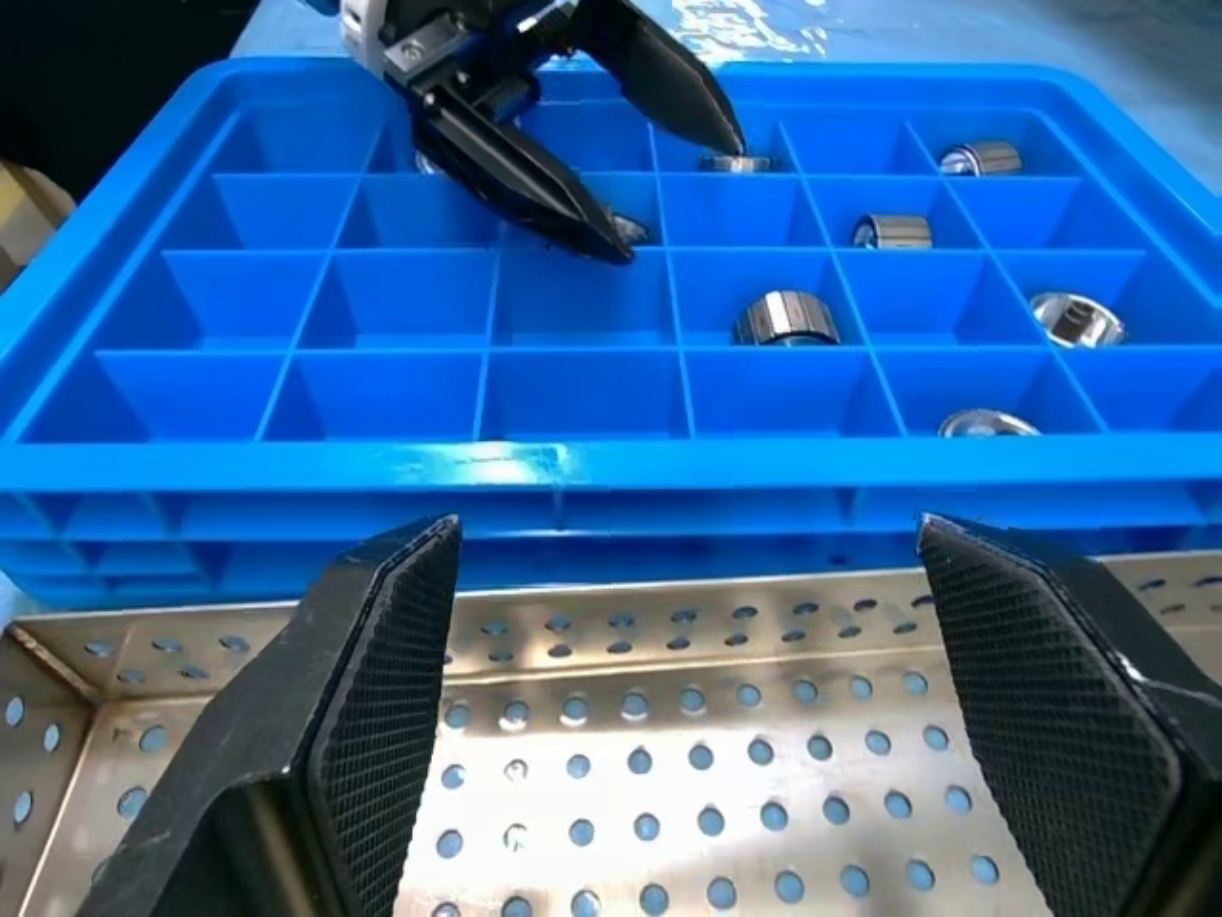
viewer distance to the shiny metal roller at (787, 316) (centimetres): 23.0
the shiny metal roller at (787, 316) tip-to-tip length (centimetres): 2.8
